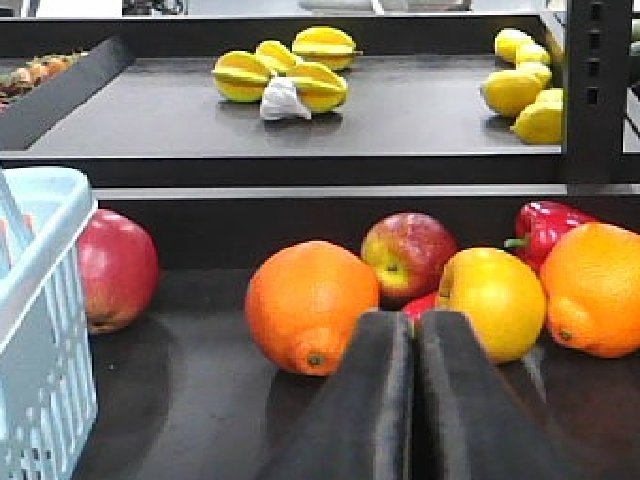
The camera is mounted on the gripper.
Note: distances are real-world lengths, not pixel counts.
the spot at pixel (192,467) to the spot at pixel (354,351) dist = 20 inches.
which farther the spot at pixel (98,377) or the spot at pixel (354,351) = The spot at pixel (98,377).
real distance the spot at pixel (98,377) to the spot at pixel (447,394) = 25 inches.
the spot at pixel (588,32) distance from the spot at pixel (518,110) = 17 inches.
